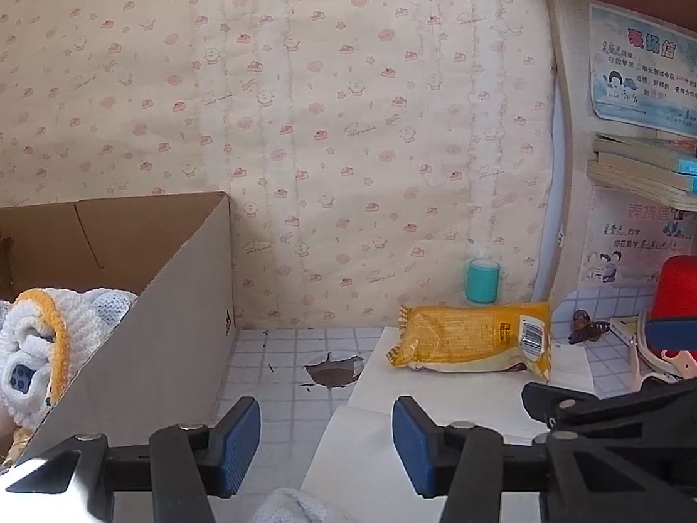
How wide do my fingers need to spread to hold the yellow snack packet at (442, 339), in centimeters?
4.5 centimeters
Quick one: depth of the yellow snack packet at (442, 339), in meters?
0.323 meters
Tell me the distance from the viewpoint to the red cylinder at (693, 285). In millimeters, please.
266 millimeters
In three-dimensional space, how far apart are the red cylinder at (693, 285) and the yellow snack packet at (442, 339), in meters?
0.201 meters
